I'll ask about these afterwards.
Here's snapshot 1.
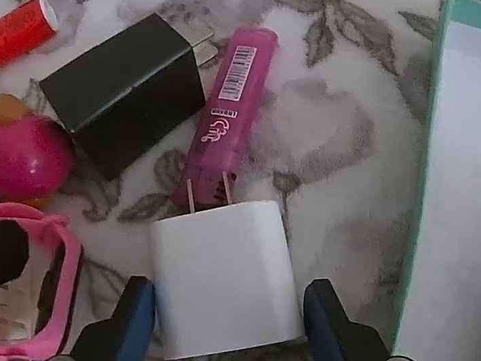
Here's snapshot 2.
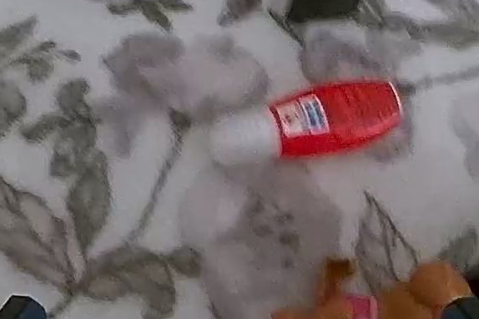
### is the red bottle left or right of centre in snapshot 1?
Left

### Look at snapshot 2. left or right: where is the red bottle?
Right

